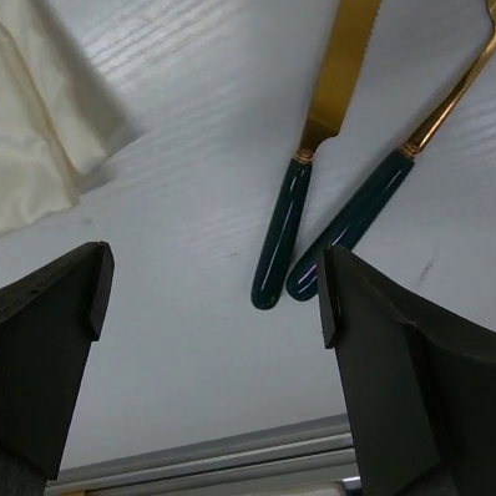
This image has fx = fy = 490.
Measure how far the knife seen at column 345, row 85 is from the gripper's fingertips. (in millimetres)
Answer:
91 mm
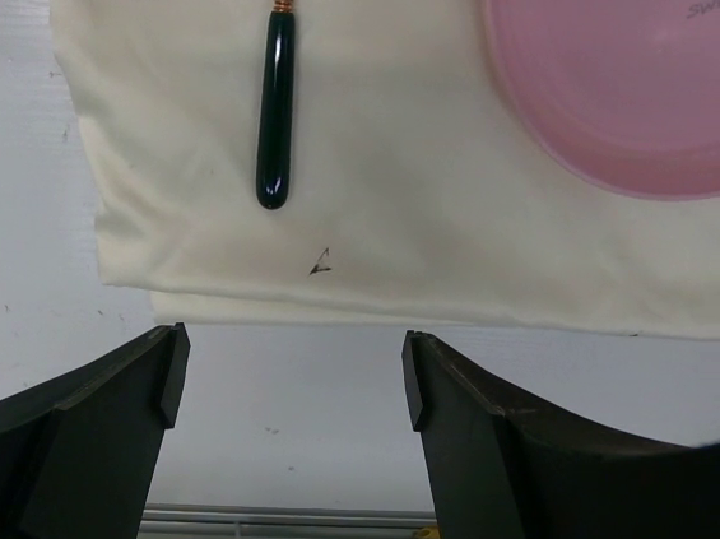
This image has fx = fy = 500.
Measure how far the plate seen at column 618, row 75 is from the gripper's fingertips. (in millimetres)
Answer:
185 mm
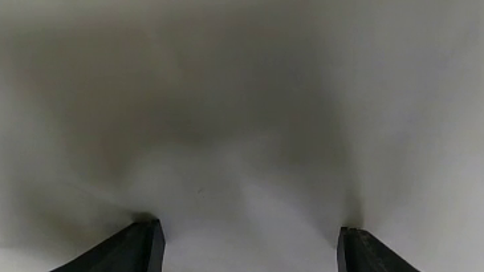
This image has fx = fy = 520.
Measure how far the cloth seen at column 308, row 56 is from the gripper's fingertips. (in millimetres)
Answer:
57 mm
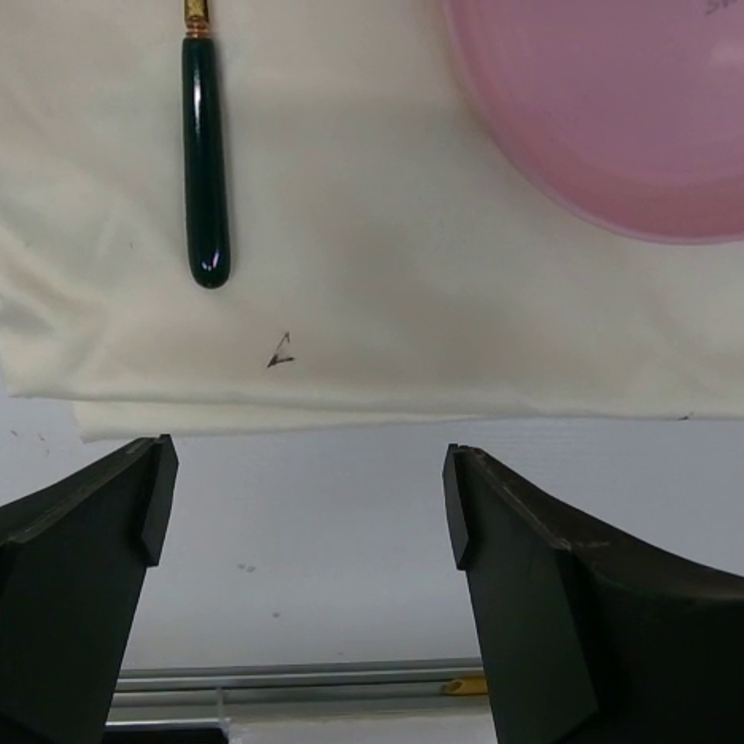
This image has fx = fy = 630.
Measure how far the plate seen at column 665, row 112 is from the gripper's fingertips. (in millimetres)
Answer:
179 mm
